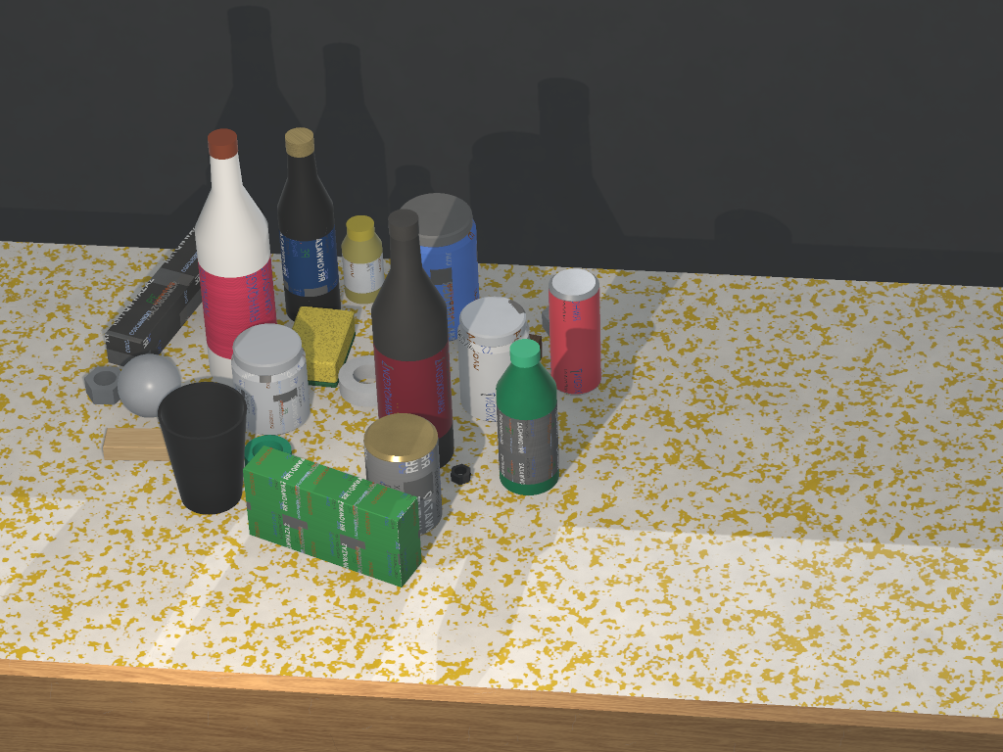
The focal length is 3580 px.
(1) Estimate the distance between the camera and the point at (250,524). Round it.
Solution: In this image, the depth of the point at (250,524) is roughly 3.6 meters.
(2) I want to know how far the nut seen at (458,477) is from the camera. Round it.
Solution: From the viewpoint of this photo, the nut seen at (458,477) is 3.7 meters away.
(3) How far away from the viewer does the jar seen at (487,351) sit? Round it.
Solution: The z-distance from the camera to the jar seen at (487,351) is 3.7 meters.
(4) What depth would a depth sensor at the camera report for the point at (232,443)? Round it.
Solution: Along the camera's viewing axis, the point at (232,443) is 3.6 meters out.
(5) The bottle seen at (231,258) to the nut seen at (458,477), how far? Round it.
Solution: The vector from the bottle seen at (231,258) to the nut seen at (458,477) has a length of 0.3 meters.
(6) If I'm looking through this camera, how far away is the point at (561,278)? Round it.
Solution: The camera is separated from the point at (561,278) by 3.7 meters.
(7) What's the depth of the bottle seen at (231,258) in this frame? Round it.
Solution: The camera sees the bottle seen at (231,258) at a depth of 3.7 meters.
